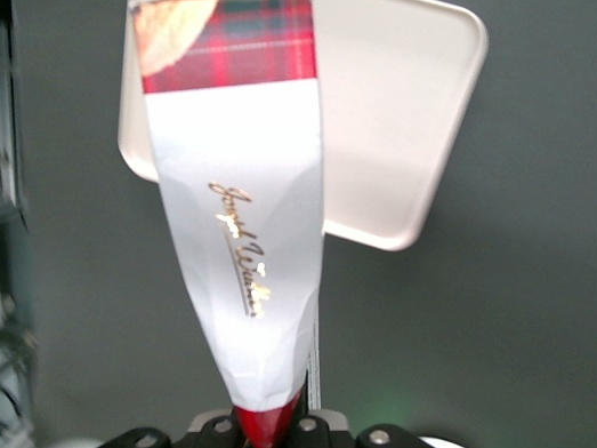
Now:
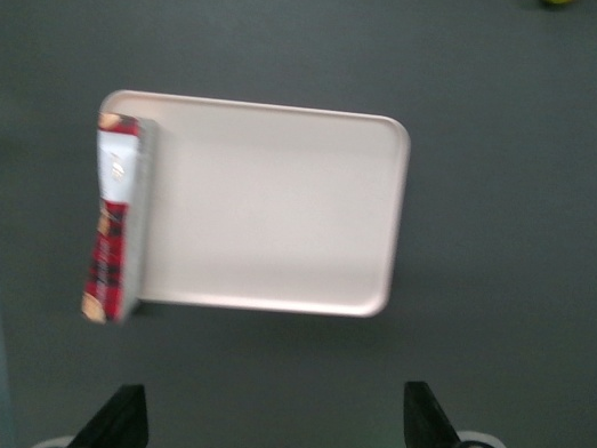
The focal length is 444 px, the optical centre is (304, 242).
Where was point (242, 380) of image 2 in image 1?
hidden
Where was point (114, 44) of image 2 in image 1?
out of view
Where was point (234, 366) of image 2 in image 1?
hidden
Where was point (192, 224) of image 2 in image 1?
hidden
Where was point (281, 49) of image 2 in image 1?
out of view
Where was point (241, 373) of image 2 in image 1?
hidden
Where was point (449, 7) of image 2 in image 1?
out of view
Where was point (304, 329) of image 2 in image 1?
hidden
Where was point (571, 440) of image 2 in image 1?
[539, 428]
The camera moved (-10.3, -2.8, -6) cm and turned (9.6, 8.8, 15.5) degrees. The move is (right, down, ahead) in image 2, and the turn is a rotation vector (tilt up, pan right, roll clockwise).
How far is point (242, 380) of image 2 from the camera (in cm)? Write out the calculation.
In image 1: hidden, so can't triangulate
Depth ≈ 61.1 cm
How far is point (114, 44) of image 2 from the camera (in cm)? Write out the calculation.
In image 1: out of view, so can't triangulate
Depth ≈ 51.4 cm
